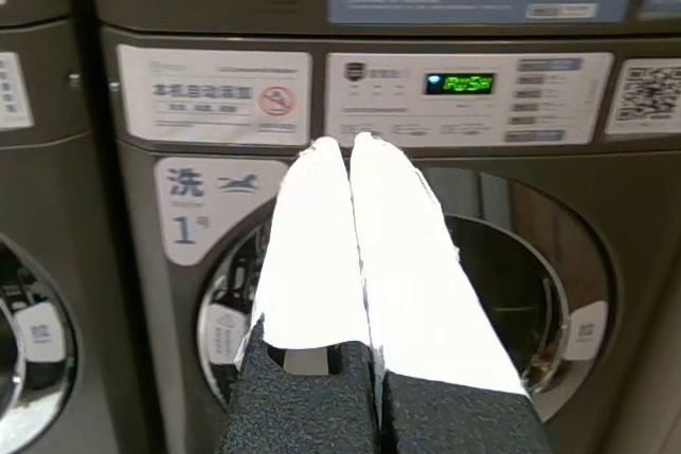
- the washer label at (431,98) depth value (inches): 27.3
